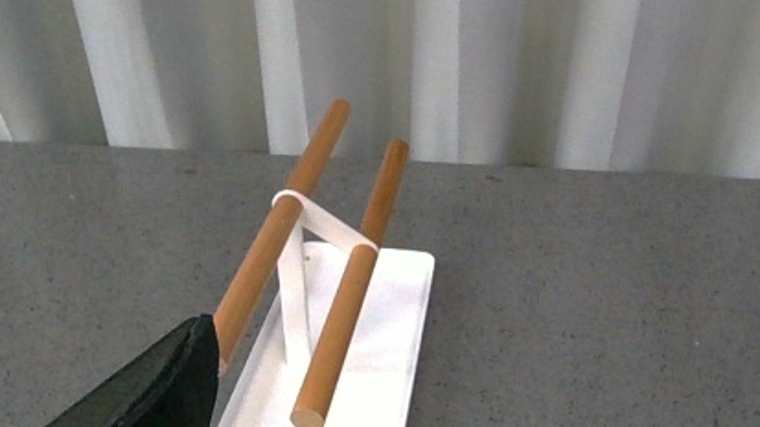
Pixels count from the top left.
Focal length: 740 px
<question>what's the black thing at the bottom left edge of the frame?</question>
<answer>It looks like part of the gripper, a black finger or jaw.</answer>
<question>what's the forward distance to the rack at pixel (315, 420) from the fingertips along the approach axis</question>
<answer>14.1 cm</answer>
<question>Shift needed to aim at the rack at pixel (315, 420), excluding any forward motion?</question>
<answer>6.2 cm left, then 16.6 cm down</answer>
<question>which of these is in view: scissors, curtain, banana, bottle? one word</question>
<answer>Curtain</answer>
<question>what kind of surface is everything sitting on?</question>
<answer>A speckled dark grey surface</answer>
